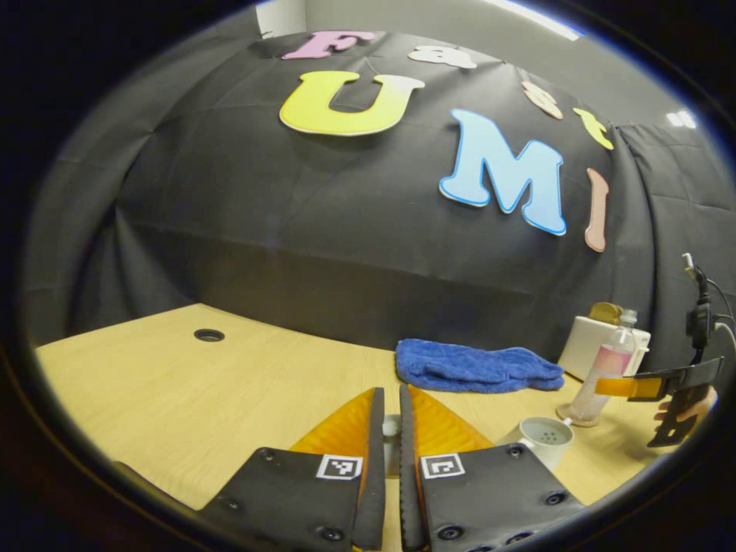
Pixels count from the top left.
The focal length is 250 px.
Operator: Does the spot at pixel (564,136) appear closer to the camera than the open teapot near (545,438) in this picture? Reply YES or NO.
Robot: NO
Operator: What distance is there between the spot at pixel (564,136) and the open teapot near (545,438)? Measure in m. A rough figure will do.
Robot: 0.96
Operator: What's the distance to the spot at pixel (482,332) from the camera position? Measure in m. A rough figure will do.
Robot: 0.53
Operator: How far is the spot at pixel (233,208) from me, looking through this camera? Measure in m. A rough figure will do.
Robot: 0.48
